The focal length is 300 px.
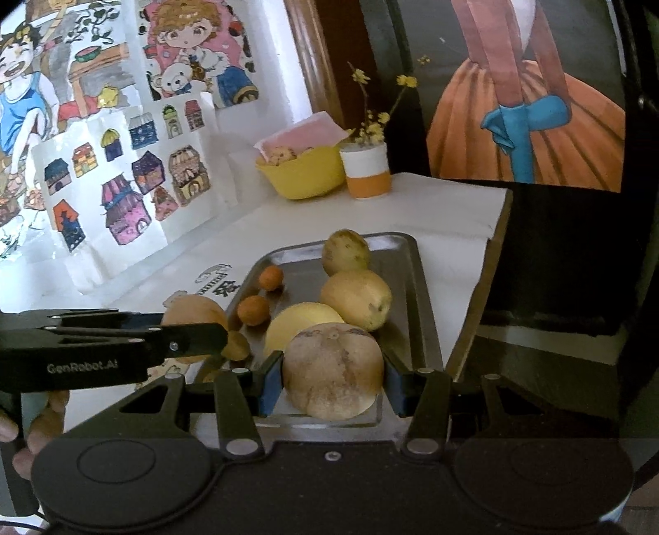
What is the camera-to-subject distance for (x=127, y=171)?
0.404m

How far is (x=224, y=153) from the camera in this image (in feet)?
1.870

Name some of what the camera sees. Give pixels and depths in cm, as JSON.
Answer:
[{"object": "pale mottled fruit", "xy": [332, 370], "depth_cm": 11.4}]

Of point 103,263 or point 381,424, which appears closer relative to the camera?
point 381,424

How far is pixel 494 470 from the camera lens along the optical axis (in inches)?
1.62

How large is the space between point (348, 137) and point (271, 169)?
0.156m

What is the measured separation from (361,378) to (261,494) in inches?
3.04

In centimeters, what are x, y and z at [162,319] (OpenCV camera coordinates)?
(-11.6, 3.5, 18.9)

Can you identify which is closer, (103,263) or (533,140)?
(103,263)

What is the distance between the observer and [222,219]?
589mm

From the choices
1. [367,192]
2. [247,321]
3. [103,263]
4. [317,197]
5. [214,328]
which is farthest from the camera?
[317,197]

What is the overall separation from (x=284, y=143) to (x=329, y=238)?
0.342 m

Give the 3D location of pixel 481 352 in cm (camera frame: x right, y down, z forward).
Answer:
(51.6, 28.3, 92.8)

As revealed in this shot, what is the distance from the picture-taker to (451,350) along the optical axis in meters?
0.220

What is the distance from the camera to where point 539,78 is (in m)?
0.524

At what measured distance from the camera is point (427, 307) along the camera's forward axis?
241 mm

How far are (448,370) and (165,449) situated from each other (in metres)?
0.204

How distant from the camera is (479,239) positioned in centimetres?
32.9
